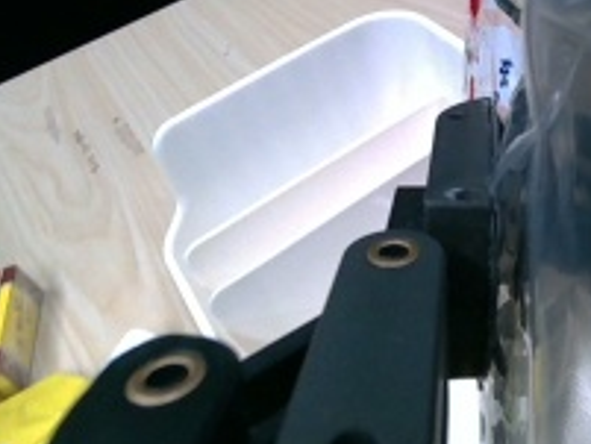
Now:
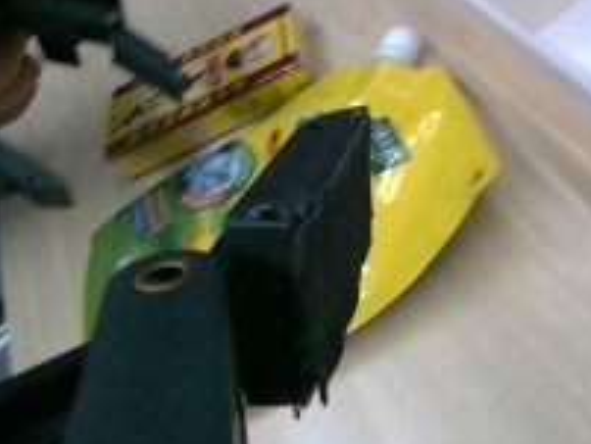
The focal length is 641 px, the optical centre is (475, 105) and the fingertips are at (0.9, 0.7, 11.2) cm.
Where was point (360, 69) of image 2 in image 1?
[84, 381]
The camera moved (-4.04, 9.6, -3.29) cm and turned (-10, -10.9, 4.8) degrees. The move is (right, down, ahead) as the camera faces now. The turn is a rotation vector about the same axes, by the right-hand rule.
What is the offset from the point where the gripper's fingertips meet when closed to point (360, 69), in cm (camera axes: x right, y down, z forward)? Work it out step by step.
Match in image 1: (84, 381)
Lens distortion: small
Corrected for the turn = (84, 381) rotated by (10, 10.9, -4.8) degrees = (268, 262)
Shift in y = 262 − 69 = 193 px
Pixels from centre = 262 − 105 = 157 px
Depth = (focal length × move down − pixels from centre × move ahead) ÷ shift = (641 × 9.6 − 157 × (-3.29)) ÷ 193 = (6153.6 − (-516.53)) ÷ 193 = 6670.13 ÷ 193 = 34.6 cm
Right of the camera = (x − centre x) × depth ÷ focal length = (360 − 475) × 34.6 ÷ 641 = -6.2 cm
Down from the camera = (y − centre y) × depth ÷ focal length = (69 − 105) × 34.6 ÷ 641 = -1.9 cm
Offset = (right, down, depth) − fingertips = (-6.2, -1.9, 34.6) − (0.9, 0.7, 11.2) = (-7.1, -2.6, 23.4) cm
Between the fingers? no
